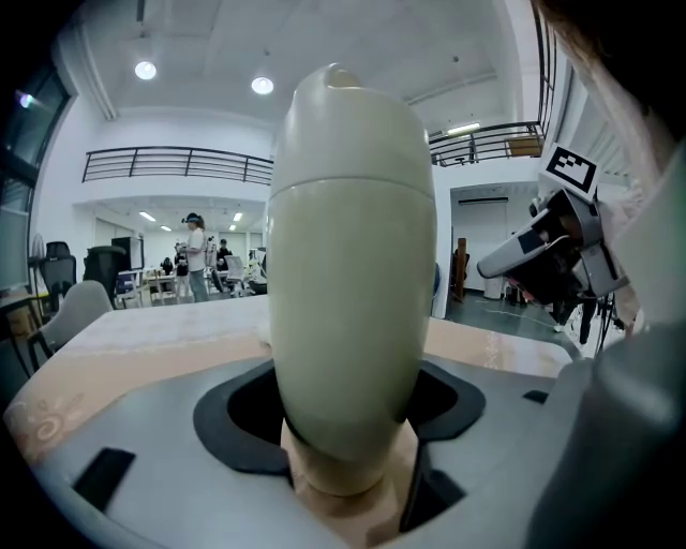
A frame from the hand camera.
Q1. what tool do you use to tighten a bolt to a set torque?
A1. a torque wrench

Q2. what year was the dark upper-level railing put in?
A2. Can't tell from the photo when the railing was installed.

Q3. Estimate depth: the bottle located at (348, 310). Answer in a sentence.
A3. I'd say 5.6 centimeters.

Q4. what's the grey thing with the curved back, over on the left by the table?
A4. a chair

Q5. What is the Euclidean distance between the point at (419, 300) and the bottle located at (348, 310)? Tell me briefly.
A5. About 3.0 centimeters, straight-line.

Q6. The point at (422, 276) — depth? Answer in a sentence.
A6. Its depth is about 6.3 centimeters.

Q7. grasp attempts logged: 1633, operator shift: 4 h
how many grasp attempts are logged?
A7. 1633 grasp attempts are logged.

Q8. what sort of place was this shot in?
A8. large indoor workspace

